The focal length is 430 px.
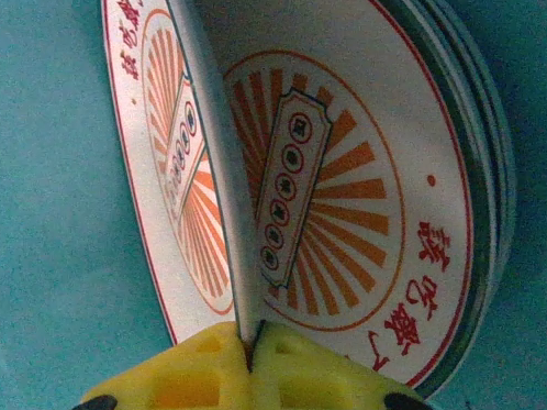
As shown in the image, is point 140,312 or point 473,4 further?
point 140,312

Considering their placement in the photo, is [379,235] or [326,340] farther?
[326,340]

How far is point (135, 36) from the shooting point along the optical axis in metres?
0.170

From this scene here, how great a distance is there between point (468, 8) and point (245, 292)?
0.354 feet

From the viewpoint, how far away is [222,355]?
0.077m

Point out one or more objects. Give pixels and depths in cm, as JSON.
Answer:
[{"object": "stacked plates", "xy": [368, 196], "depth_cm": 14.1}, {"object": "sunburst plate", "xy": [143, 141], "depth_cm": 20.5}]

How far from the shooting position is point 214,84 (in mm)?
81

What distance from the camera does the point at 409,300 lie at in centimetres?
13.8

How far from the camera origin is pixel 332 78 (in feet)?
0.449

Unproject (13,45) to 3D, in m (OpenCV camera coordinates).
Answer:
(-0.114, -0.070, 0.177)

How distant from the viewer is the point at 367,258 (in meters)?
0.149

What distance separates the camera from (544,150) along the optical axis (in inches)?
5.02

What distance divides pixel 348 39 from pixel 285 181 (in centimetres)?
6.1

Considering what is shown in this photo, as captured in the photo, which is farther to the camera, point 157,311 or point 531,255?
point 157,311

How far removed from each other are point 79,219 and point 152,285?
0.056 meters

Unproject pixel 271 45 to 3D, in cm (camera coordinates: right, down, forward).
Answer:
(-0.1, -5.6, 15.0)

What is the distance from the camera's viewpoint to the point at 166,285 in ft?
0.700

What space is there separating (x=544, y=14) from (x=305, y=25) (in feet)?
0.212
